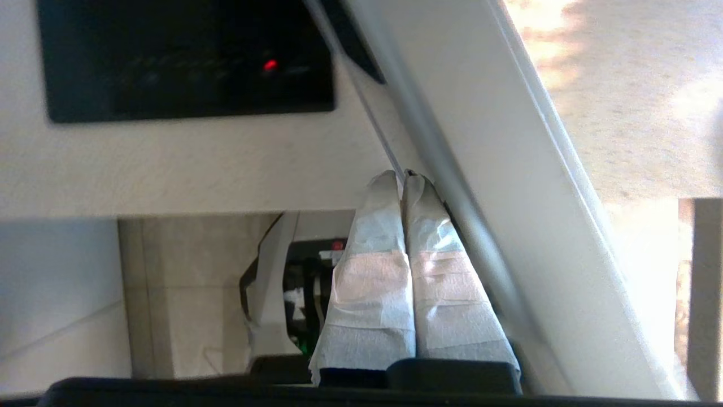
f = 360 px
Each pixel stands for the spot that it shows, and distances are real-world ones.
Straight-line distance, point (74, 285) to point (294, 186): 93.8 centimeters.
Of point (221, 230) and point (179, 204), the shallower in depth is point (179, 204).
Of point (74, 285) and point (165, 354), the lower depth value goes to point (74, 285).
The distance from point (221, 230) to point (165, 354) is 46.0 centimeters.
Comparing how far point (161, 275) and point (294, 186) are from the camera, the nearer is point (294, 186).
